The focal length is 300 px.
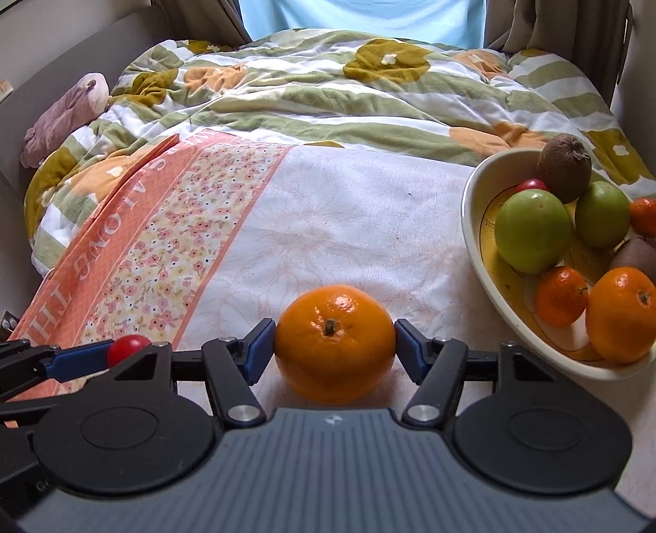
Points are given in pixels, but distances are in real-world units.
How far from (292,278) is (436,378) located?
0.15 meters

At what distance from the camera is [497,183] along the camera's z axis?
21.3 centimetres

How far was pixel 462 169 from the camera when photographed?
26.2 centimetres

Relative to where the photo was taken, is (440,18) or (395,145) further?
(440,18)

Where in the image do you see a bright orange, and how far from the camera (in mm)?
(334, 342), 115 mm

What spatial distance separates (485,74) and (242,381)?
100.1cm

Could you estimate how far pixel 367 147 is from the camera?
1.852 ft

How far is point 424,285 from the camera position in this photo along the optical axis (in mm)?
192

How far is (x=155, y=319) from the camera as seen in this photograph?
198 mm

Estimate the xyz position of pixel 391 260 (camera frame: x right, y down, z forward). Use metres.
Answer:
(0.041, 0.006, 0.207)

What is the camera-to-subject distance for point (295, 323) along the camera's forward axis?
12.3cm

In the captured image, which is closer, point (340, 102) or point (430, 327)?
point (430, 327)

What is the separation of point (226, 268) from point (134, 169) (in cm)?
20.0

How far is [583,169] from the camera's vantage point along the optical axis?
16.1 cm

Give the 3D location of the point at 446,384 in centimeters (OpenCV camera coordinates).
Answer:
(2.9, 3.3, 6.8)

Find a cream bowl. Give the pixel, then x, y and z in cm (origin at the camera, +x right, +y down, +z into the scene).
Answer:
[472,230], at (8.5, -1.3, 17.1)

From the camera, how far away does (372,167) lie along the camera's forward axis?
26.6cm

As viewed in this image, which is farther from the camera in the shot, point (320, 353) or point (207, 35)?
point (207, 35)

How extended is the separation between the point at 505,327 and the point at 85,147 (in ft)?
3.45
